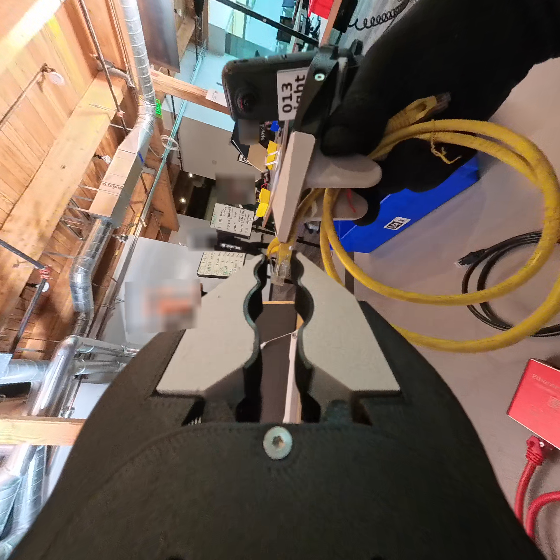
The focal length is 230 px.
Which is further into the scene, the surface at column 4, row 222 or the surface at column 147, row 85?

surface at column 147, row 85

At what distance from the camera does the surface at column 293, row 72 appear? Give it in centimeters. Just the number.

19.2

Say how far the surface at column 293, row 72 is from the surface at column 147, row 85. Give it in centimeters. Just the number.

470.0

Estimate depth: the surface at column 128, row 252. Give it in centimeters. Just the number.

445.1

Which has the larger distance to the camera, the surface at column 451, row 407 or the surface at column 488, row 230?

surface at column 488, row 230

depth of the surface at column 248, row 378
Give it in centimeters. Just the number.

7.0

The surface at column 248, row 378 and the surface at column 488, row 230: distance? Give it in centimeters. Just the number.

39.1

